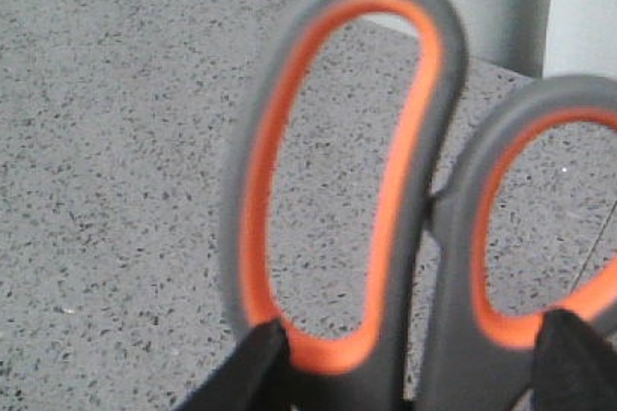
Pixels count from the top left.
Measure the sideways offset of the scissors from the jaws. A rough figure will do. Tell me briefly. From here, 1 centimetre right.
How far is the scissors from where the picture was taken? A rough figure will do. Tell me briefly. I'd estimate 12 centimetres.
